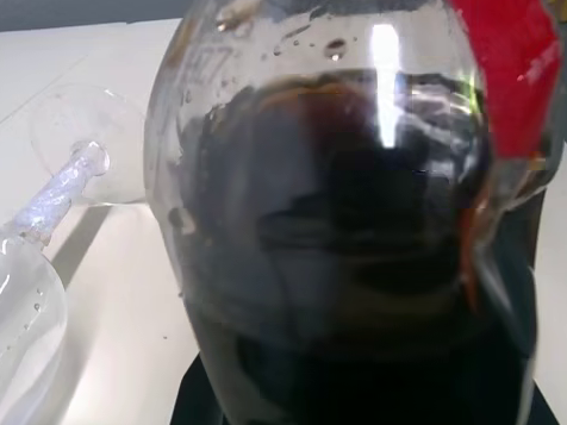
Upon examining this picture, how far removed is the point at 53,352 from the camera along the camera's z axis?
17.9 cm

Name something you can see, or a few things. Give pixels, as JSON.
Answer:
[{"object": "dark drink", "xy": [359, 239]}]

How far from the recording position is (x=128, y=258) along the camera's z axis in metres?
0.245

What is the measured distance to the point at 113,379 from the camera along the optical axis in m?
0.188

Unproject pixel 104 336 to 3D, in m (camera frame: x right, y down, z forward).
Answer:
(-0.078, 0.054, 0.206)

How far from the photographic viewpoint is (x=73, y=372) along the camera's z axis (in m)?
0.192

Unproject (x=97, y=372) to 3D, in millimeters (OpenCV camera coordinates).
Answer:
(-76, 65, 191)

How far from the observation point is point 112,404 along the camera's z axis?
0.179m

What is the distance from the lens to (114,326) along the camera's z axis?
0.210 m

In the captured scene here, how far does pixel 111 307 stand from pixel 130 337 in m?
0.023

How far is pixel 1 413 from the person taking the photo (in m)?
0.167

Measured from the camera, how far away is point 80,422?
0.174 m
